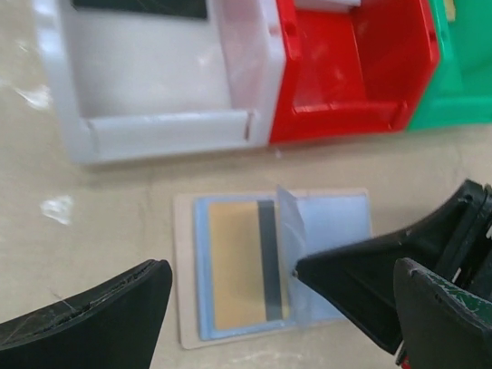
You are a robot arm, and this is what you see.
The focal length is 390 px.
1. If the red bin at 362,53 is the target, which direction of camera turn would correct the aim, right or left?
right
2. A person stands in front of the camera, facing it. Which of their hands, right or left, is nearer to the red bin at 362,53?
left
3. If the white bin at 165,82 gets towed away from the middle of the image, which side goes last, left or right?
right
